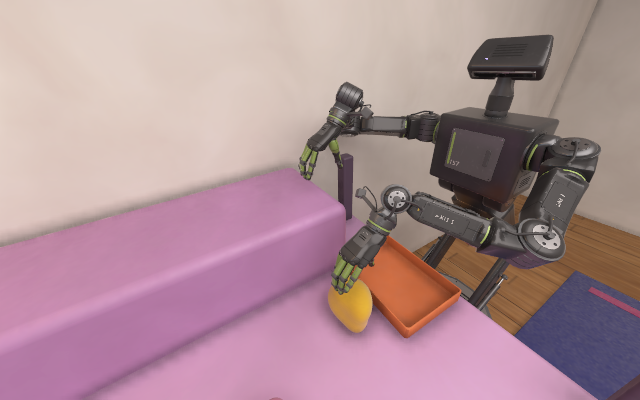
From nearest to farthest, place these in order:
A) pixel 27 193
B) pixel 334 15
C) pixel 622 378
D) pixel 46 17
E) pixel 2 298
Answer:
1. pixel 2 298
2. pixel 46 17
3. pixel 27 193
4. pixel 334 15
5. pixel 622 378

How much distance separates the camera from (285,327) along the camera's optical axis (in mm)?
667

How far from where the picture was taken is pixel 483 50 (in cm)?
68.6

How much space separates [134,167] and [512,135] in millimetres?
1123

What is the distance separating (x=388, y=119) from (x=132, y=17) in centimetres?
82.6

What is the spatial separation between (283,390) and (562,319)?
1.779 metres

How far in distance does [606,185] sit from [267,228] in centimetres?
297.0

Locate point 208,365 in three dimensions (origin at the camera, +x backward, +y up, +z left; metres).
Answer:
(-0.594, -0.407, 0.274)

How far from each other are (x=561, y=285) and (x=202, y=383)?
7.167 ft

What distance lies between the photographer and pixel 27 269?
1.873 feet

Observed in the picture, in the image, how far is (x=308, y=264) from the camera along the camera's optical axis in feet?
2.489

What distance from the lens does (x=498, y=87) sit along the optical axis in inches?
28.25

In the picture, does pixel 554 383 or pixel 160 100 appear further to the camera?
pixel 160 100

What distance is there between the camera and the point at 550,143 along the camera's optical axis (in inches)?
25.23

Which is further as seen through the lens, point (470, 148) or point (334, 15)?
point (334, 15)

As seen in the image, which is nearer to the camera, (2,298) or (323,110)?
(2,298)

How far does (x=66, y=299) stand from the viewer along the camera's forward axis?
19.35 inches

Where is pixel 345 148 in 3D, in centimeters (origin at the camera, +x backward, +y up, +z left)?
(-115.3, 24.6, -12.2)

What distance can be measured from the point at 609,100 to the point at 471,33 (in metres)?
1.639

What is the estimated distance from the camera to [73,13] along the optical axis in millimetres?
561

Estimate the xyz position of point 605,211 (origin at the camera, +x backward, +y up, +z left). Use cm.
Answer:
(-213.0, -10.1, -251.4)

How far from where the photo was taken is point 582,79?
2006 millimetres

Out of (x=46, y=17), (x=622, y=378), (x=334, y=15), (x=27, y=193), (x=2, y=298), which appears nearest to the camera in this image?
(x=2, y=298)
